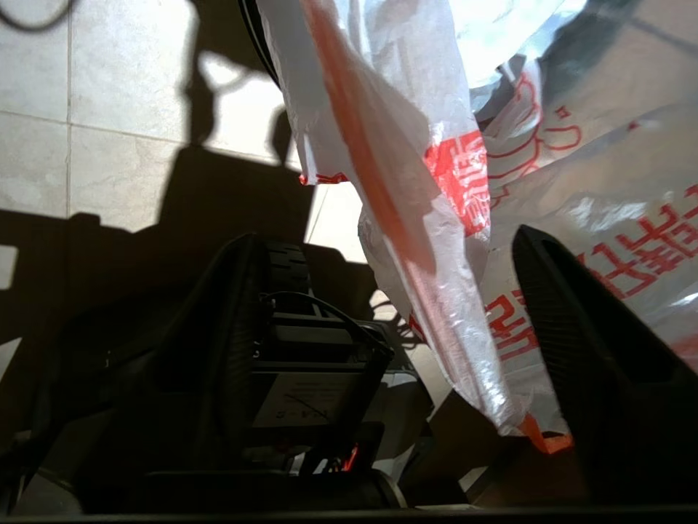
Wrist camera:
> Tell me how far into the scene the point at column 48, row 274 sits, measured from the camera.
59.0 centimetres
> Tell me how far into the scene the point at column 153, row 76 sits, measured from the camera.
49.5 centimetres
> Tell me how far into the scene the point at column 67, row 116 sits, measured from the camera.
49.2 centimetres
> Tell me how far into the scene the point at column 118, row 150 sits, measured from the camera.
52.9 centimetres
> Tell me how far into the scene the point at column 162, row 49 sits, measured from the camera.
48.2 centimetres
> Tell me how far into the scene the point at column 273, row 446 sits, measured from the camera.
50.7 centimetres
